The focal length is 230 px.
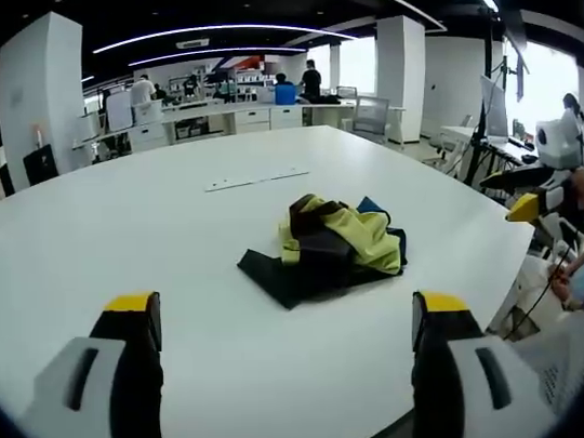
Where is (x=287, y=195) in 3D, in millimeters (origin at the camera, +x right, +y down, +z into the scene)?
(-11, -55, 527)

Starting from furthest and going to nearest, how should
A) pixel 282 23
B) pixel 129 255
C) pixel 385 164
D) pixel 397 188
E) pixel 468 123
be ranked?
1. pixel 282 23
2. pixel 468 123
3. pixel 385 164
4. pixel 397 188
5. pixel 129 255

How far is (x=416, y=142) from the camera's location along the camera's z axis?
4.212 metres

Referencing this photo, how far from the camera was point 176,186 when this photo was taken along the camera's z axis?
1.876 ft

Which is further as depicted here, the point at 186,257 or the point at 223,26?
the point at 223,26

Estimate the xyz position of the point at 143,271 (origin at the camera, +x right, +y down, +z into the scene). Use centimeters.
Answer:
(-23.8, 9.1, 30.6)

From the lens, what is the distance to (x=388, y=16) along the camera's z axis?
291.6 cm

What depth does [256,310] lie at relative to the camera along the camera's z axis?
0.268m

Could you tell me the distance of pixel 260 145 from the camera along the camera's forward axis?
34.80 inches

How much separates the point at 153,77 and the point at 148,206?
703.2cm

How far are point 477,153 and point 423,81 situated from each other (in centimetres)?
428.8

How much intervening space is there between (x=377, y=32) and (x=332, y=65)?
2425mm

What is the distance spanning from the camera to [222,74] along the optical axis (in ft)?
16.026

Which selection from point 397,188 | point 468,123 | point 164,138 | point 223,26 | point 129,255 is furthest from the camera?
point 223,26

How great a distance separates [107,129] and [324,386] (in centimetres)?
269.5

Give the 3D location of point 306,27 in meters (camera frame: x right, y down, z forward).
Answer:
(0.428, -4.826, 4.288)

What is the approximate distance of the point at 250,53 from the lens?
559.7cm

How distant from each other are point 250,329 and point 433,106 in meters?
5.691

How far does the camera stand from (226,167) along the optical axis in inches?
27.07

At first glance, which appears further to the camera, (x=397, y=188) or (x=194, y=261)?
(x=397, y=188)

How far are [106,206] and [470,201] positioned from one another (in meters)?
1.014

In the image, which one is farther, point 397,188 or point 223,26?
point 223,26

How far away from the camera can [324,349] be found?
222 millimetres
